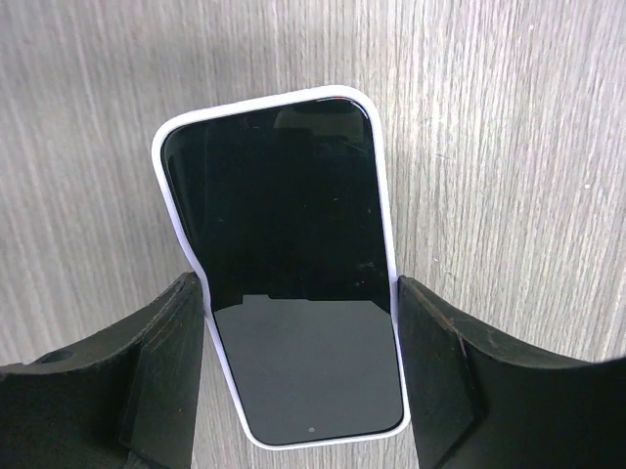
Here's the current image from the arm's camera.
Determine the physical width of the phone. Report lengths in mm. Just the number. 67
Tell me the distance between the camera and the phone. Report lengths in mm. Just the number. 127
